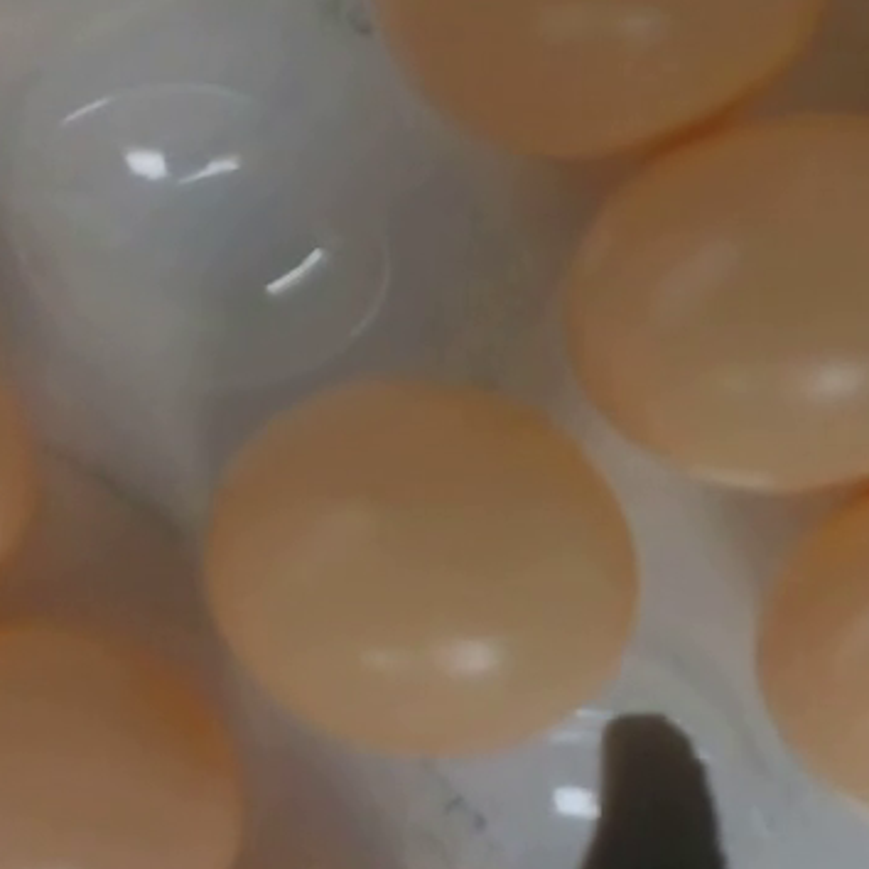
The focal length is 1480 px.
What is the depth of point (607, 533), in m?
0.181
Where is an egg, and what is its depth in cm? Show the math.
Pixel: (811, 300)
Endpoints: (766, 121), (842, 481)
Span in the image = sqrt((842 - 766)^2 + (481 - 121)^2) = 368 px
Real span ≈ 4.4 cm
Depth = focal length * real span / span in the image = 1480 * 4.4 / 368 = 17.7 cm
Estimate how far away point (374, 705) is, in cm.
17.8
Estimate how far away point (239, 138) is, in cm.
20.9
